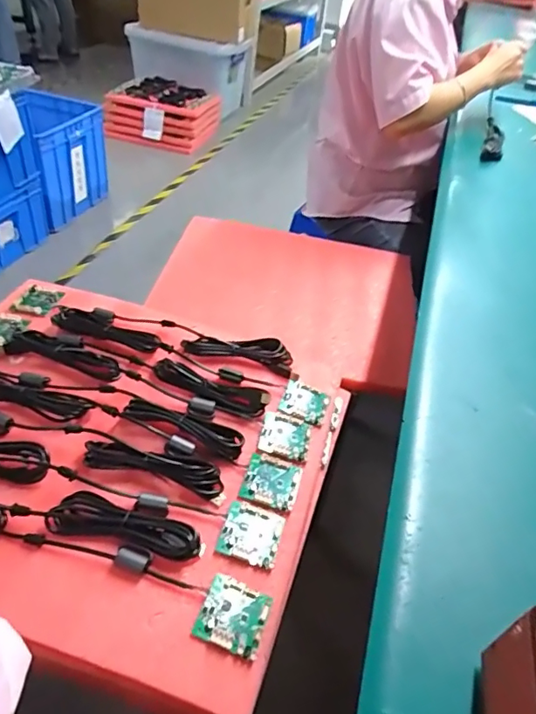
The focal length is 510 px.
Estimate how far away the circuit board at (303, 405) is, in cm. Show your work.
Edges: (283, 393), (326, 412)
Real span ≈ 5.9 cm
Span in pixels = √((326 − 283)² + (412 − 393)²) = 47 px
Depth = focal length × real span ÷ span in pixels = 510 × 5.9 ÷ 47 = 64.0 cm
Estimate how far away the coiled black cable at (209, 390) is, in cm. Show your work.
Edges: (151, 369), (266, 406)
Real span ≈ 14.9 cm
Span in pixels = √((266 − 151)² + (406 − 369)²) = 121 px
Depth = focal length × real span ÷ span in pixels = 510 × 14.9 ÷ 121 = 62.8 cm
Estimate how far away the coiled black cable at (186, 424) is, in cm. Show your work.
Edges: (130, 400), (242, 450)
Real span ≈ 13.9 cm
Span in pixels = √((242 − 130)² + (450 − 400)²) = 123 px
Depth = focal length × real span ÷ span in pixels = 510 × 13.9 ÷ 123 = 57.6 cm
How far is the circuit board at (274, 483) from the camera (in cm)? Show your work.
Edges: (243, 476), (297, 495)
Real span ≈ 6.2 cm
Span in pixels = √((297 − 243)² + (495 − 476)²) = 57 px
Depth = focal length × real span ÷ span in pixels = 510 × 6.2 ÷ 57 = 55.5 cm
